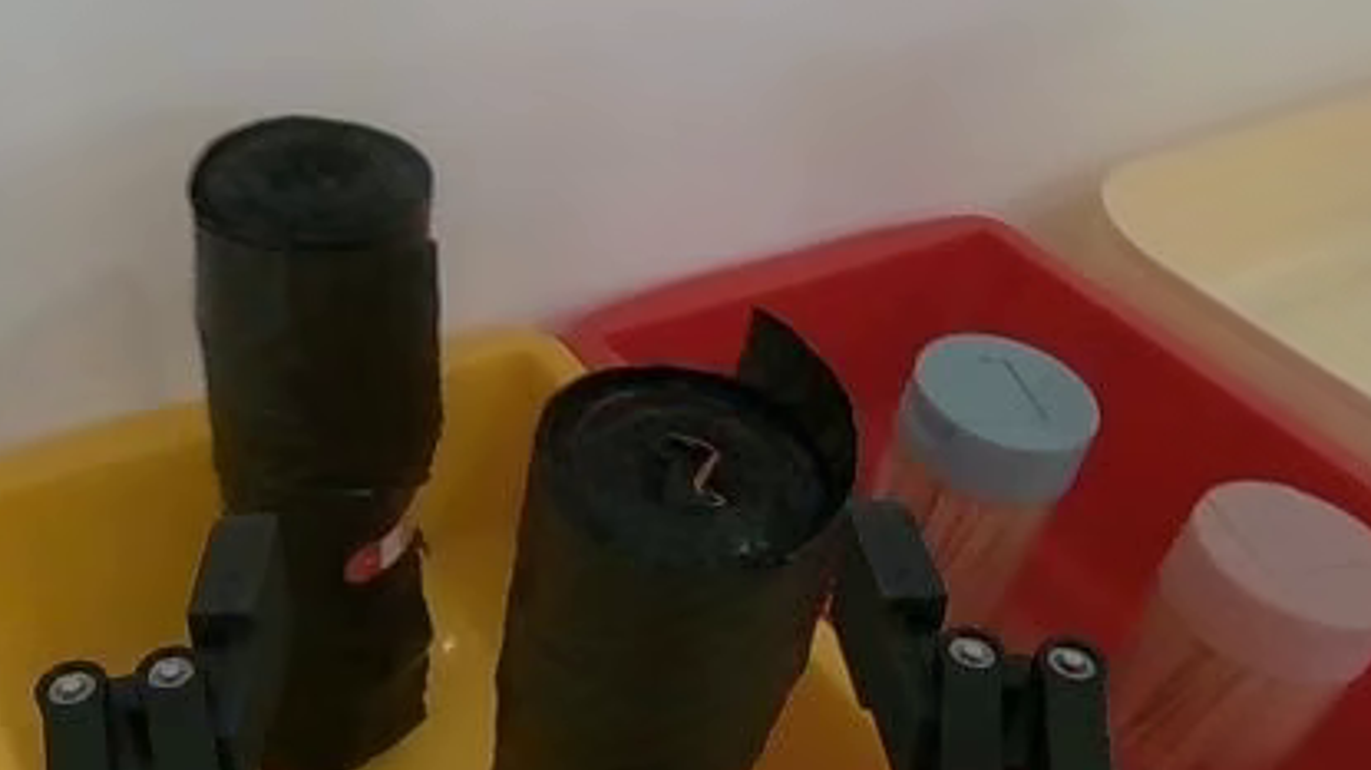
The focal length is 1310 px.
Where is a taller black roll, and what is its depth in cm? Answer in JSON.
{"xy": [312, 209], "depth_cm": 23.3}
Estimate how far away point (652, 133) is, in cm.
36.4
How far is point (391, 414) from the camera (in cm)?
25.3
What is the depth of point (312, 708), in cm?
29.9
